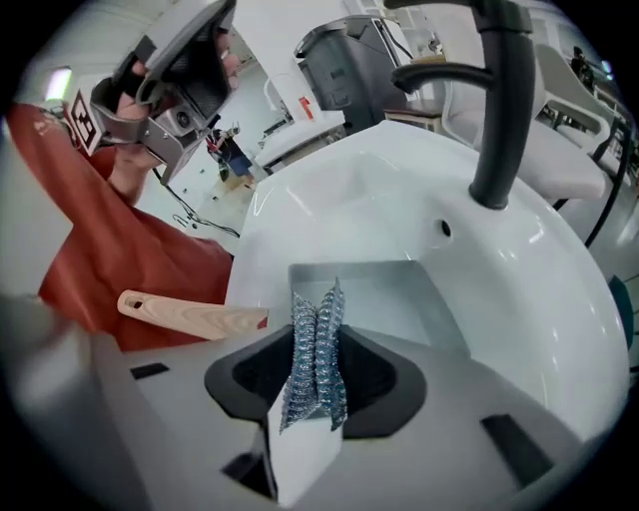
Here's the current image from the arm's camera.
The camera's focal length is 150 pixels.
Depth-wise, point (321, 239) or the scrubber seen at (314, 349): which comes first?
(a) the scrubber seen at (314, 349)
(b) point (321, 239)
a
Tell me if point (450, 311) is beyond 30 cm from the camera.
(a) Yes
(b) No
b
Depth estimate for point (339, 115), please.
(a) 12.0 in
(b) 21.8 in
b
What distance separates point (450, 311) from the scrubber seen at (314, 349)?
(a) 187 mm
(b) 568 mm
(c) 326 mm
a
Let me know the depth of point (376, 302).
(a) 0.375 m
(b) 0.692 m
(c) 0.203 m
c
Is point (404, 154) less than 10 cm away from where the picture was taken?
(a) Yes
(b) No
b
